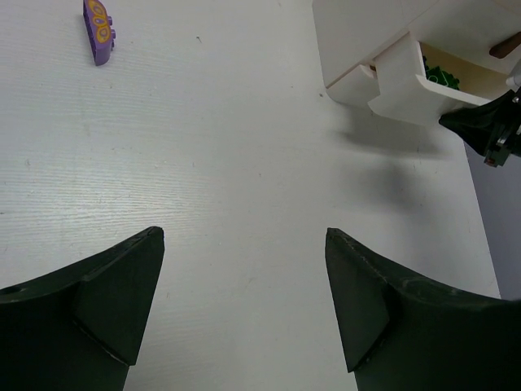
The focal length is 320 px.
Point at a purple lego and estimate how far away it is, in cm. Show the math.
Location: (98, 22)
Opposite edges: (88, 33), (110, 28)
Span in pixels = sqrt((110 - 88)**2 + (33 - 28)**2) = 23 px
Real span ~ 2.2 cm
Depth = focal length * real span / span in pixels = 320 * 2.2 / 23 = 30.6 cm
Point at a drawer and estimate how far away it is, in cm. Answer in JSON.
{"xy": [409, 98], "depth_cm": 40.4}
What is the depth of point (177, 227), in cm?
36.0
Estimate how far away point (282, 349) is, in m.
0.39
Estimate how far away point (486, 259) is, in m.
0.63
